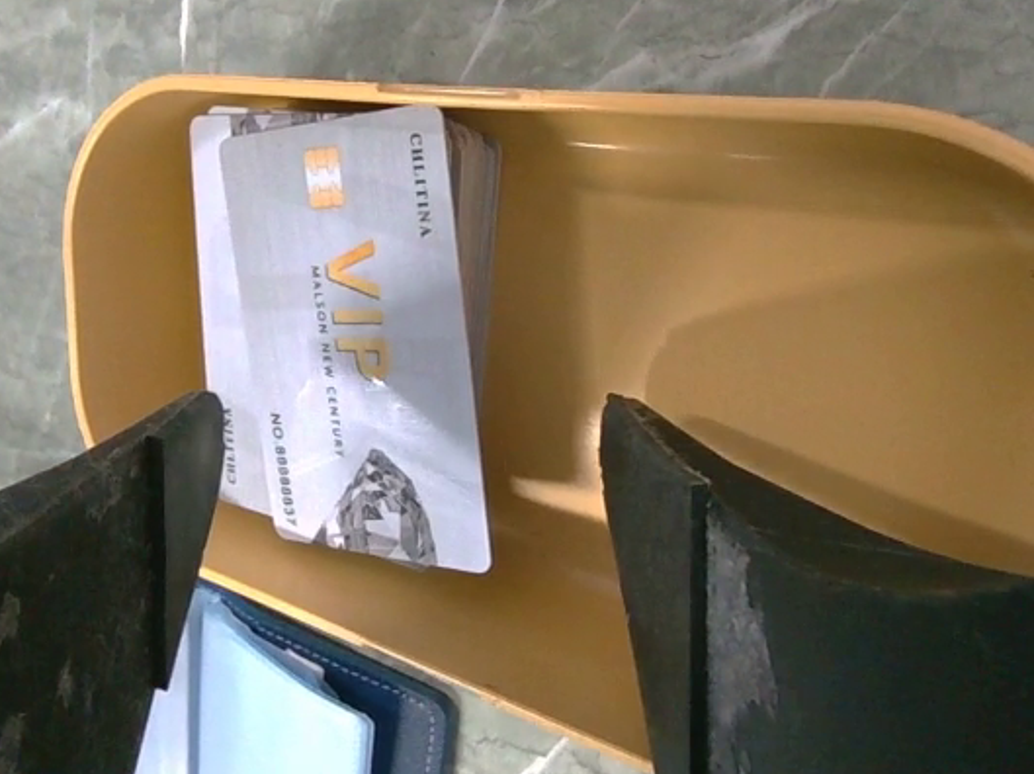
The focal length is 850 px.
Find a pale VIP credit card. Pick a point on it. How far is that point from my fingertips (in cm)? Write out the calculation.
Where the fingertips would meet: at (410, 413), depth ~ 14.9 cm
Pale VIP credit card: at (339, 184), depth ~ 16.0 cm
Forward = object depth - fingertip depth = 16.0 - 14.9 = 1.1 cm
Right of the fingertips ~ -1.4 cm
Down from the fingertips ~ -4.2 cm
Total distance = sqrt(forward**2 + right**2 + down**2) = sqrt(1.1**2 + (-1.4)**2 + (-4.2)**2) = 4.6 cm
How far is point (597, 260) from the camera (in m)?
0.163
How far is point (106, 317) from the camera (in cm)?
18.8
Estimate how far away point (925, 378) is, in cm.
13.7
